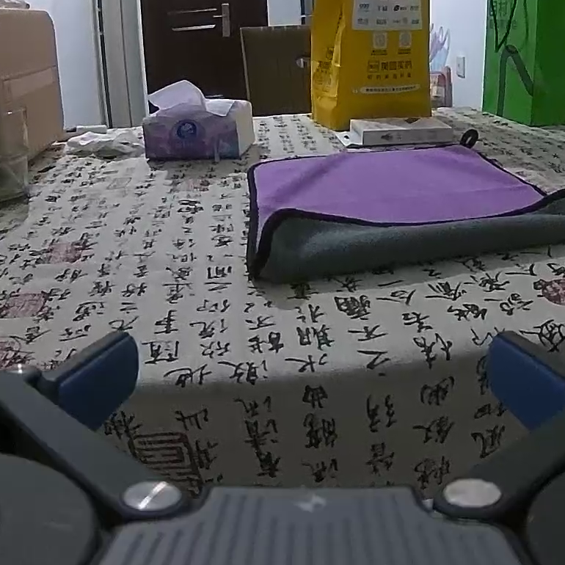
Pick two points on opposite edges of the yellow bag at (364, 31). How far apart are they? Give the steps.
Physical size ≈ 19.1 cm
Endpoints: (312, 32), (429, 30)
Size in pixels = √((429 − 312)² + (32 − 30)²) = 117 px
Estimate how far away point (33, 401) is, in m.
0.078
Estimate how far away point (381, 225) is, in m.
0.415
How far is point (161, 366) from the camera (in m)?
0.277
